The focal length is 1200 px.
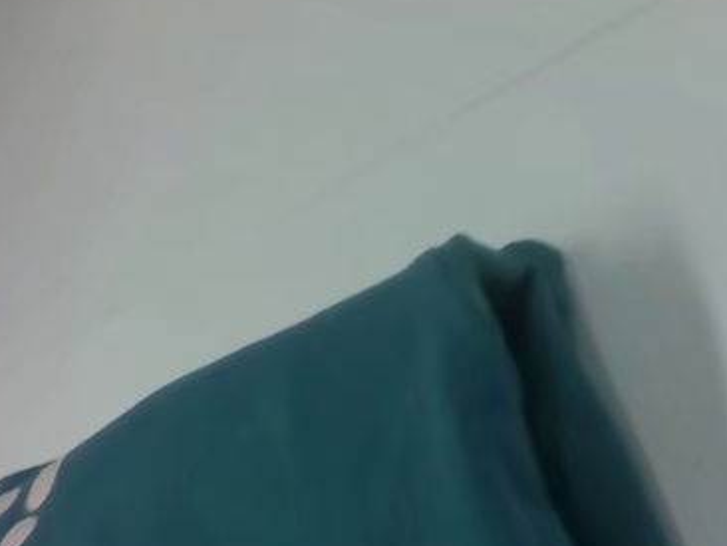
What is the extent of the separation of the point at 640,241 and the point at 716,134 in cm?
3.5

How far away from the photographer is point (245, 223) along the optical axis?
42.4 cm

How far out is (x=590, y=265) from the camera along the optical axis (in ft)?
1.024

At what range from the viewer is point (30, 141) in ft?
1.905

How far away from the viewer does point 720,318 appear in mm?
277

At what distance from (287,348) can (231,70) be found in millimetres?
224

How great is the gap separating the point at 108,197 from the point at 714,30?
0.261 meters

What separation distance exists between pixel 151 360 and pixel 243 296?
4.0cm

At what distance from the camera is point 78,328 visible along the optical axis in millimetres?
453

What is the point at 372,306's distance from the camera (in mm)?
292

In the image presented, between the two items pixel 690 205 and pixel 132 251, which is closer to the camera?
pixel 690 205

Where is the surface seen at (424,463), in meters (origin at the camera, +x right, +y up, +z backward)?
(0.013, -0.041, -0.256)

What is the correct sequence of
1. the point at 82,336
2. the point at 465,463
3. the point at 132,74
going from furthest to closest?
the point at 132,74, the point at 82,336, the point at 465,463

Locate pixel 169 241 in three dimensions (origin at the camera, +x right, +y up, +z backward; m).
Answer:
(-0.071, 0.012, -0.448)

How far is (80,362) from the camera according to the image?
0.437 metres

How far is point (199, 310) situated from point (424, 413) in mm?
163

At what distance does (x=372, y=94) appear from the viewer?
1.385 feet

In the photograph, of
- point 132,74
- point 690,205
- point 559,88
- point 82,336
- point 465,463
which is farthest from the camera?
point 132,74

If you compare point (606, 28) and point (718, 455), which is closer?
point (718, 455)

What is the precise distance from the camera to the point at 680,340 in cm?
28.1

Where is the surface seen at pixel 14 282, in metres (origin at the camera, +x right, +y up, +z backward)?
(-0.144, -0.005, -0.506)

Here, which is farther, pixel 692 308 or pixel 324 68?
pixel 324 68

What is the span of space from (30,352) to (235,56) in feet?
0.477
